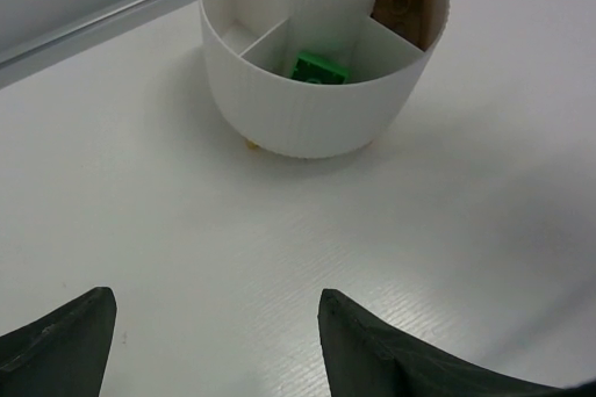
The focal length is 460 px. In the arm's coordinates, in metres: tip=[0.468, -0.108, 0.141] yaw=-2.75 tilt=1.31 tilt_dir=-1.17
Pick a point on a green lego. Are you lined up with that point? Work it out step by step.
Green lego: at (313, 69)
Going straight down, the gripper lands at: (229, 370)
Error right in the picture ≈ 0.052 m
Error up in the picture ≈ 0.156 m
Picture right, in the arm's axes = (cos(yaw), sin(yaw)) = (cos(-2.75), sin(-2.75)) = (-0.924, -0.382)
Picture up, in the arm's axes = (-sin(yaw), cos(yaw)) = (0.382, -0.924)
Move = error right * picture right + error up * picture up = 0.052 * (-0.924, -0.382) + 0.156 * (0.382, -0.924) = (0.012, -0.164) m
New position = tip + move = (0.468, -0.108) + (0.012, -0.164) = (0.480, -0.272) m
Distance to move = sqrt(0.012^2 + (-0.164)^2) = 0.164 m
Lined up (within 0.02 m)? 0.164 >= 0.02, so no
